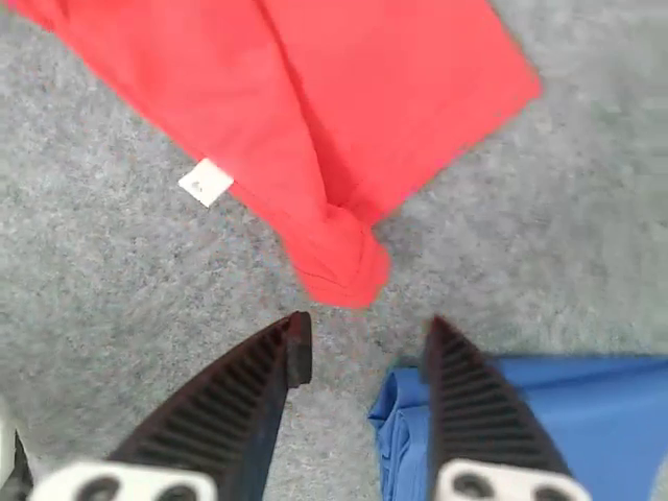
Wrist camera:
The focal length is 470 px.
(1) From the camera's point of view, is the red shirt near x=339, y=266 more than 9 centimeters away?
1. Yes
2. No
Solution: 1.
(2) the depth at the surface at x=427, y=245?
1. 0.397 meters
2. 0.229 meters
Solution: 2.
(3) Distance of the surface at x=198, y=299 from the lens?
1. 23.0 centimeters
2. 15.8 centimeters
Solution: 1.
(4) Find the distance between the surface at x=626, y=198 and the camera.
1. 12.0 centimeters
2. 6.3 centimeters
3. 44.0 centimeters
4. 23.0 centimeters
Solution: 4.
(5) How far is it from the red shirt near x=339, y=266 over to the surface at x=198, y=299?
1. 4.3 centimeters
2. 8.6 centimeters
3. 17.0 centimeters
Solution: 2.
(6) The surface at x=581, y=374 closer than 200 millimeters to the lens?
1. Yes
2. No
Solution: 2.
